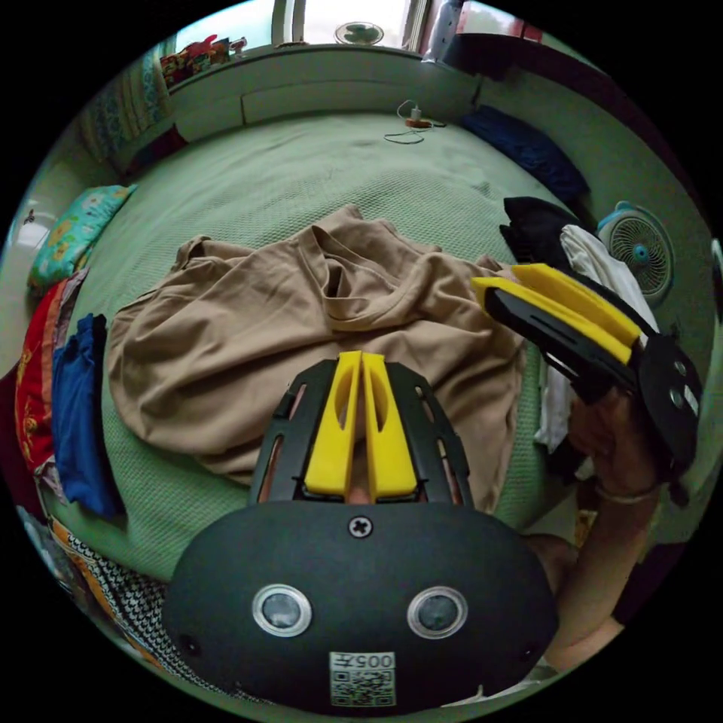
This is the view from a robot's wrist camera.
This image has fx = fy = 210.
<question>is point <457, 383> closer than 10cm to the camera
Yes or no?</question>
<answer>no</answer>
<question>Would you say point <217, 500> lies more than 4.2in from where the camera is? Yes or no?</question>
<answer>yes</answer>
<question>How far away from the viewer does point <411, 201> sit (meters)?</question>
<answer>0.342m, roughly.</answer>
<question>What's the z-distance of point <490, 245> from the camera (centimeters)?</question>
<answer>Approximately 31.9cm.</answer>
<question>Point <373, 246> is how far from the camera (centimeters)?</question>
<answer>I'd say 27.3cm.</answer>
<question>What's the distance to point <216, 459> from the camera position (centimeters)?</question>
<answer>About 19.3cm.</answer>
